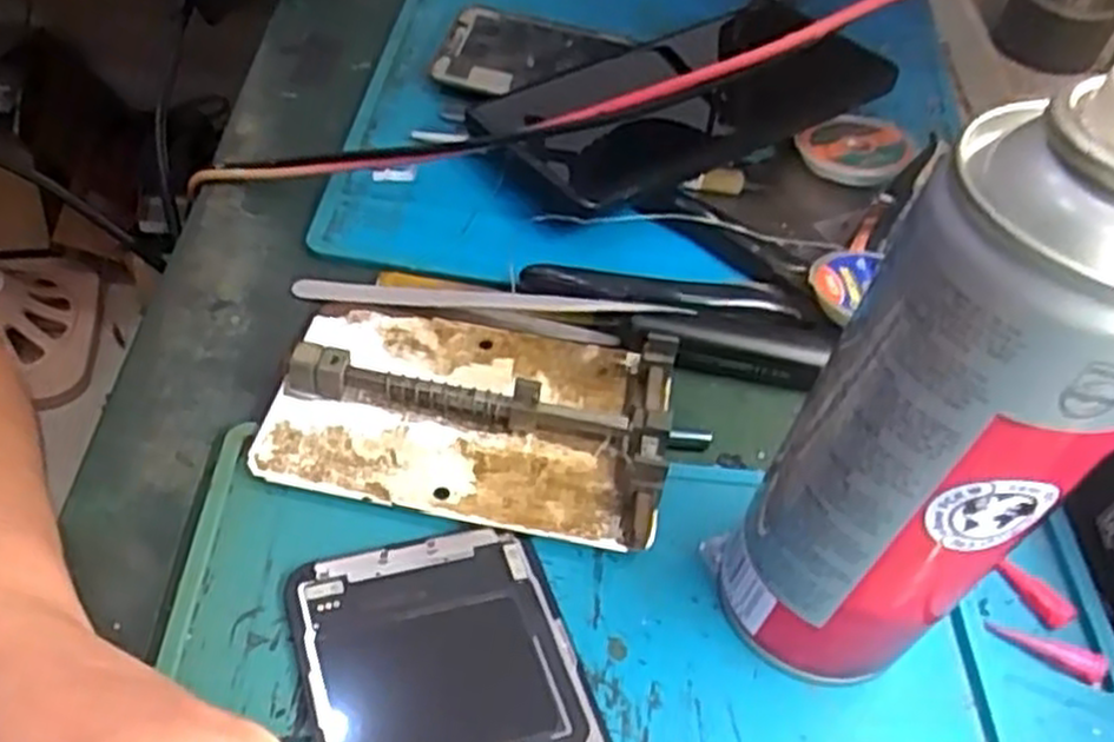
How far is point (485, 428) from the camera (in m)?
0.261
